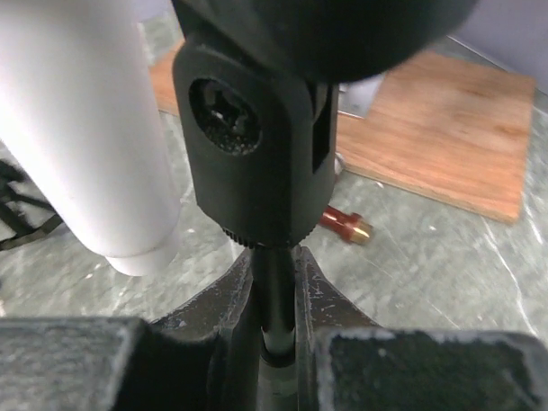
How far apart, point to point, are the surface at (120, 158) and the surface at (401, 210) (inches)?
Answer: About 12.7 inches apart.
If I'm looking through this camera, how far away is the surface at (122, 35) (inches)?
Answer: Roughly 2.6 inches from the viewpoint.
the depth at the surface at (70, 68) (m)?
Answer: The depth is 0.063 meters.
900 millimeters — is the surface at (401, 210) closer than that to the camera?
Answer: yep
